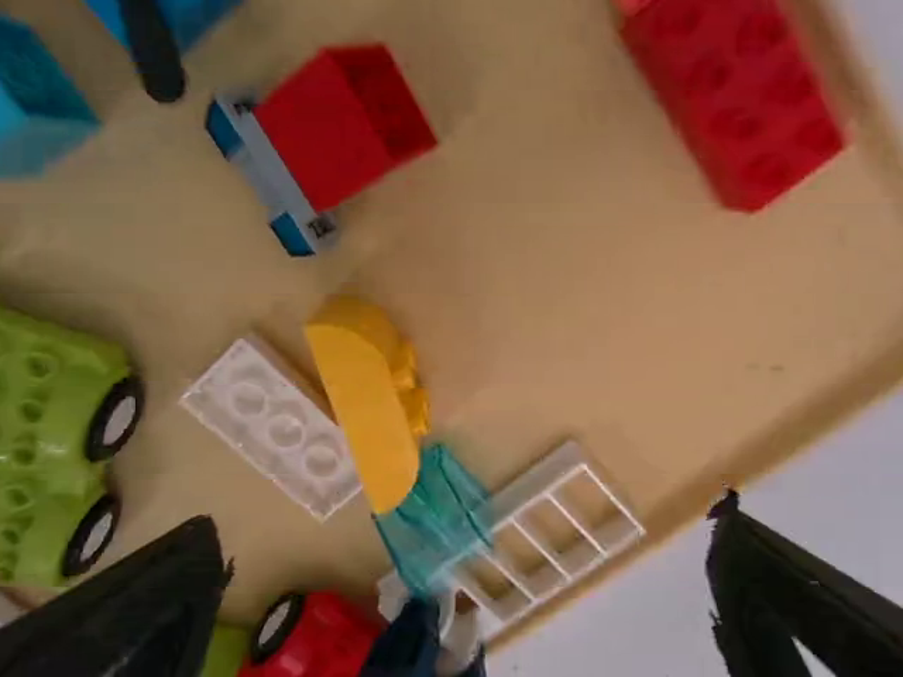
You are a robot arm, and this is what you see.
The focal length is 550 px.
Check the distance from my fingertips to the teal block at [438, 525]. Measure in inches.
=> 4 inches.
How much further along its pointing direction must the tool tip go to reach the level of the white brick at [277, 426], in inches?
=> 3 inches.
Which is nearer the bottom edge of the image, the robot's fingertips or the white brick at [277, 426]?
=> The robot's fingertips.
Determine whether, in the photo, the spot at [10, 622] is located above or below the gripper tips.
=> Below.
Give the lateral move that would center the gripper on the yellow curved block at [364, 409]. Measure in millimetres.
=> 29 millimetres to the left.
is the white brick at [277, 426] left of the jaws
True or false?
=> True.
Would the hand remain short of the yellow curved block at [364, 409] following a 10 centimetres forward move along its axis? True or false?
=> False.
